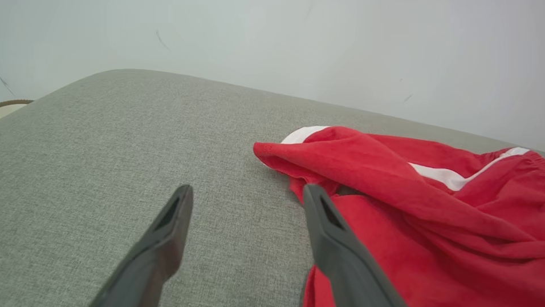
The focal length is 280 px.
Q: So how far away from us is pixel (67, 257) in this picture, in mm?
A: 157 mm.
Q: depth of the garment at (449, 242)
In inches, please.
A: 7.7 in.
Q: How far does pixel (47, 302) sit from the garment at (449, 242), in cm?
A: 26.5 cm.
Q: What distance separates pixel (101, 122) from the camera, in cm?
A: 28.3 cm.
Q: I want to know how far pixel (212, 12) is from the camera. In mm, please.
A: 584 mm.
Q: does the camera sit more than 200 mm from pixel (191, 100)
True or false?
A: True.
